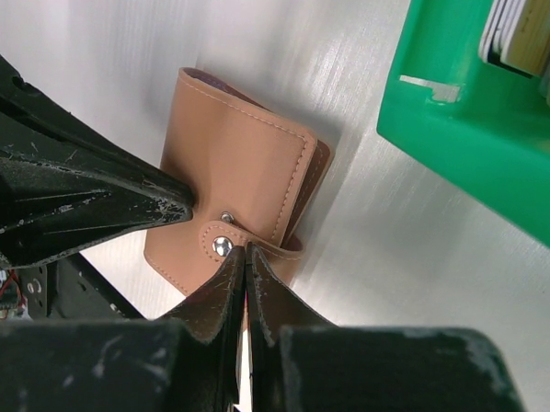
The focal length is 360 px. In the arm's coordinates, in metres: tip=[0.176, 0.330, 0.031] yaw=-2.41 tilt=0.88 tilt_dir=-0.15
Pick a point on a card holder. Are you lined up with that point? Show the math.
Card holder: pixel (252, 165)
Going straight down, the gripper lands at: (275, 239)
Error right in the image ≈ 0.001 m
Error up in the image ≈ 0.035 m
Image right, in the arm's axes = (cos(yaw), sin(yaw)) = (cos(-2.41), sin(-2.41)) = (-0.744, -0.668)
Image up, in the arm's axes = (-sin(yaw), cos(yaw)) = (0.668, -0.744)
Move = error right * image right + error up * image up = 0.001 * (-0.744, -0.668) + 0.035 * (0.668, -0.744) = (0.023, -0.027) m
New position = tip + move = (0.176, 0.330) + (0.023, -0.027) = (0.199, 0.303) m
Length of the move = sqrt(0.023^2 + (-0.027)^2) = 0.035 m
Lined up (within 0.02 m)? 0.035 >= 0.02, so no
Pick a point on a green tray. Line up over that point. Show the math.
Green tray: pixel (486, 141)
Going straight down, the gripper lands at: (275, 239)
Error right in the image ≈ 0.081 m
Error up in the image ≈ 0.051 m
Image right, in the arm's axes = (cos(yaw), sin(yaw)) = (cos(-2.41), sin(-2.41)) = (-0.744, -0.668)
Image up, in the arm's axes = (-sin(yaw), cos(yaw)) = (0.668, -0.744)
Move = error right * image right + error up * image up = 0.081 * (-0.744, -0.668) + 0.051 * (0.668, -0.744) = (-0.026, -0.092) m
New position = tip + move = (0.176, 0.330) + (-0.026, -0.092) = (0.150, 0.238) m
Length of the move = sqrt((-0.026)^2 + (-0.092)^2) = 0.096 m
Lined up to begin with (within 0.02 m)? 0.096 >= 0.02, so no
